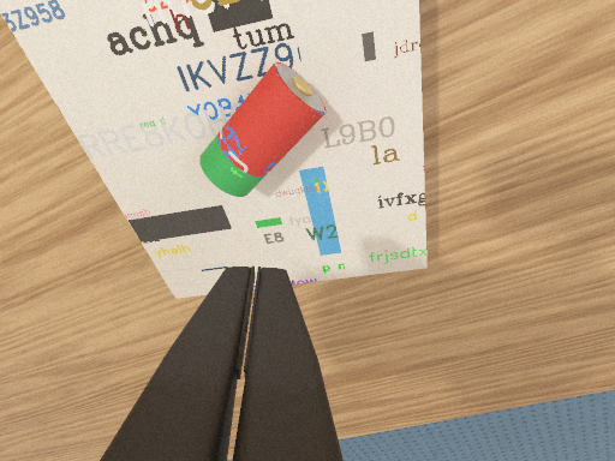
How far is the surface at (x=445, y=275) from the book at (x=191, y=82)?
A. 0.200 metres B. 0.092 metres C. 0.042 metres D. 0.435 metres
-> A
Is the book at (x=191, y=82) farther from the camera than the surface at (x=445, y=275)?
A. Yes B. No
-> B
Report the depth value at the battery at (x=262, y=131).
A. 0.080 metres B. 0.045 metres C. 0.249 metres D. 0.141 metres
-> D
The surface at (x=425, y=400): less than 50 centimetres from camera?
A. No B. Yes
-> B
